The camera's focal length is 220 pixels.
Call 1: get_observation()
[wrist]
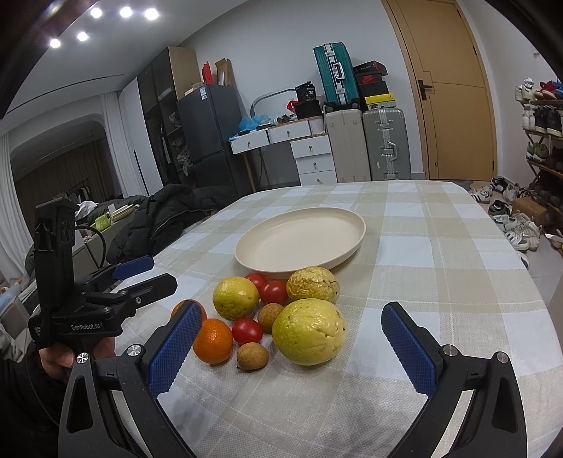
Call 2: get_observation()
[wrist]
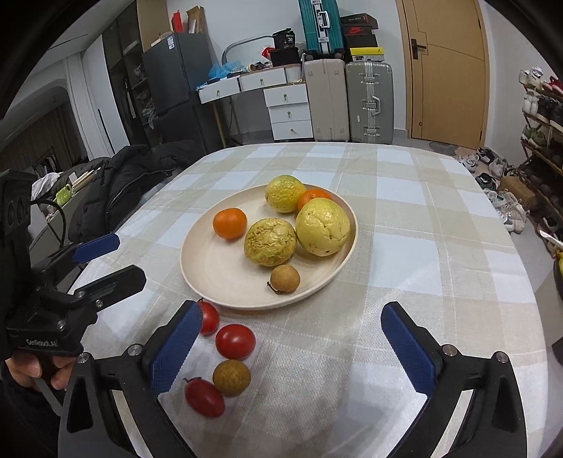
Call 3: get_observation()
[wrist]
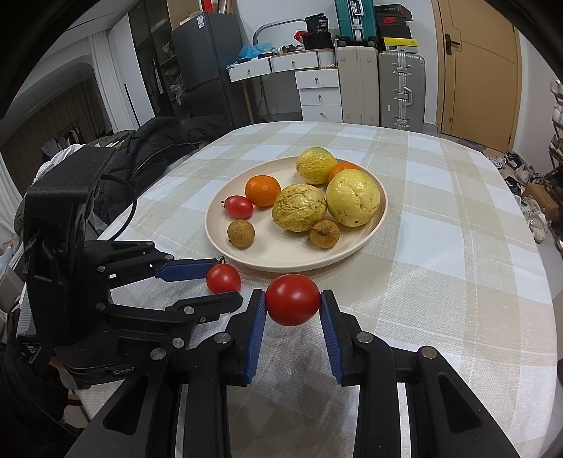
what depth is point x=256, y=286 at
Approximately 19.2 cm.
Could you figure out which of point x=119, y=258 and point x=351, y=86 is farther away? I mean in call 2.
It would be point x=351, y=86.
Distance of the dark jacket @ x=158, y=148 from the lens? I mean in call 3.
Roughly 71.3 cm.
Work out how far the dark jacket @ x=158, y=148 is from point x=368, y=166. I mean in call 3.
About 76.7 cm apart.
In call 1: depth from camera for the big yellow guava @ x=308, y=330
13.3 cm from the camera.
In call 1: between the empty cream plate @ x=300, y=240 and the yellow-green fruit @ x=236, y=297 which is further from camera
The empty cream plate sits farther back.
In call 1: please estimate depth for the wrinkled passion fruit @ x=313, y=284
19.0 cm or so.
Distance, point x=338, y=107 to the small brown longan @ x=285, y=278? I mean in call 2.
227.0 cm or so.
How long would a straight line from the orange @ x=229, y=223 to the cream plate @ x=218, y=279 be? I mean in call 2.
Around 6.6 cm.
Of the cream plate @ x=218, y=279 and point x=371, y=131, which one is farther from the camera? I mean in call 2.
Point x=371, y=131 is further away.
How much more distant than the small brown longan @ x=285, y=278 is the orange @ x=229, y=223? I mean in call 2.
The orange @ x=229, y=223 is 6.6 cm farther back.
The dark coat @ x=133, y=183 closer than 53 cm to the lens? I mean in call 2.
No
